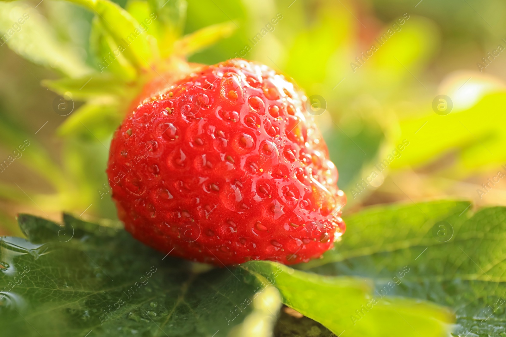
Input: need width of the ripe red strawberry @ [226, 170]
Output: Close to 2.7 cm.
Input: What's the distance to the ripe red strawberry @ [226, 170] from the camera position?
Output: 7.6 cm from the camera.
